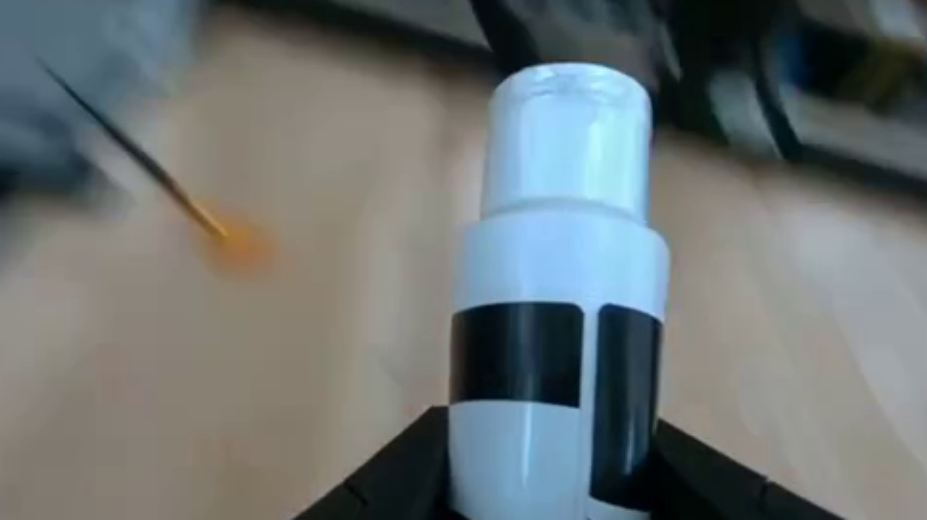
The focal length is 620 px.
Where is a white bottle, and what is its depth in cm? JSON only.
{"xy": [559, 340], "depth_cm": 8.1}
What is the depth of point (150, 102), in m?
0.335
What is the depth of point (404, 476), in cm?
7.6
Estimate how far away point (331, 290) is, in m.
0.272
